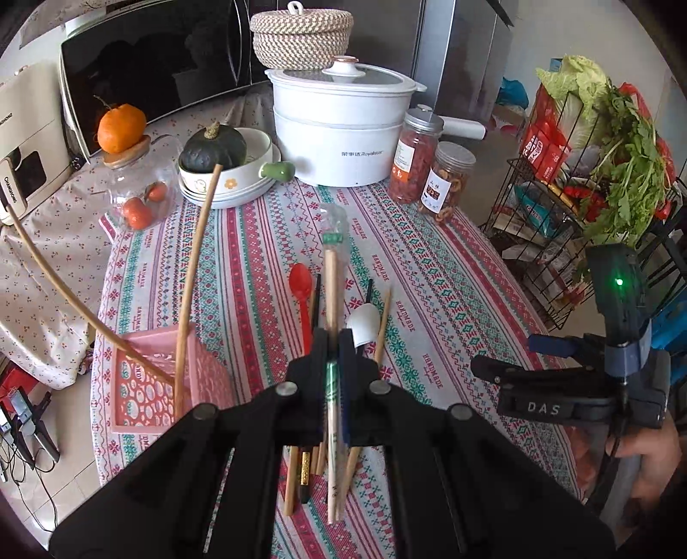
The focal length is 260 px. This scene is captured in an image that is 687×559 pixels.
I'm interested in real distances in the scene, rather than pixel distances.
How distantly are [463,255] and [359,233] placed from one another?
15.5 centimetres

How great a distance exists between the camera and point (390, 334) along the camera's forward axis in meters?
0.270

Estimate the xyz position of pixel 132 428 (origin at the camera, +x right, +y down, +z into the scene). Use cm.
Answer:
(-12.7, 10.1, 10.9)

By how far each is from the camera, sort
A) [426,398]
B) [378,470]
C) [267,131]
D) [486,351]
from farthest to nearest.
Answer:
[267,131]
[486,351]
[426,398]
[378,470]

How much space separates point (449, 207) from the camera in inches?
14.01

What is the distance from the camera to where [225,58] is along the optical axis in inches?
14.76

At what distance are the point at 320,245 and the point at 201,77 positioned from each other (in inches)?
16.71

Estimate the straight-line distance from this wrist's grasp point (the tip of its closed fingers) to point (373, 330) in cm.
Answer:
14.0

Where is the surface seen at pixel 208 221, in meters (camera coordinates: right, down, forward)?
(-0.181, -0.072, 0.355)

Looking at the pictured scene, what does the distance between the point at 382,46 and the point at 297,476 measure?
0.755 metres

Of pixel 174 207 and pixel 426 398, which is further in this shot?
pixel 174 207

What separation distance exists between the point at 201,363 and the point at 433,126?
1.208ft

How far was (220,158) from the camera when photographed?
1.038ft

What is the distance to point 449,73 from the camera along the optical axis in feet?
1.385

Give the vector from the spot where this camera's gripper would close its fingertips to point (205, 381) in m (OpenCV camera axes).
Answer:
(-0.087, 0.042, 0.027)

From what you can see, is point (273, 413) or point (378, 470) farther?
point (378, 470)

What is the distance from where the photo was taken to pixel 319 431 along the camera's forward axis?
0.064 meters

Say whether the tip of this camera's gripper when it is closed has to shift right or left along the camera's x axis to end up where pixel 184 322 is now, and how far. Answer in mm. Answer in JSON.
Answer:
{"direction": "left", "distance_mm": 95}

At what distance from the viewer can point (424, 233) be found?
1.205ft

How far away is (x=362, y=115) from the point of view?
29.9cm

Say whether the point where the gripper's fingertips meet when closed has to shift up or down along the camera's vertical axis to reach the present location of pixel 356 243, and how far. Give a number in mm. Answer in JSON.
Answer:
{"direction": "up", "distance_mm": 70}

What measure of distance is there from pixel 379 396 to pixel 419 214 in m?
0.367

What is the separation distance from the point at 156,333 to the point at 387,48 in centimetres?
66.5

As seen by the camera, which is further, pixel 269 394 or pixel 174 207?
pixel 174 207

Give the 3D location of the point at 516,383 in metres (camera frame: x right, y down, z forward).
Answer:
(0.116, 0.071, 0.125)

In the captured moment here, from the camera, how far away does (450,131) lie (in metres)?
0.427

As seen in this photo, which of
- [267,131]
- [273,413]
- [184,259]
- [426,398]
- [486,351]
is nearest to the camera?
[273,413]
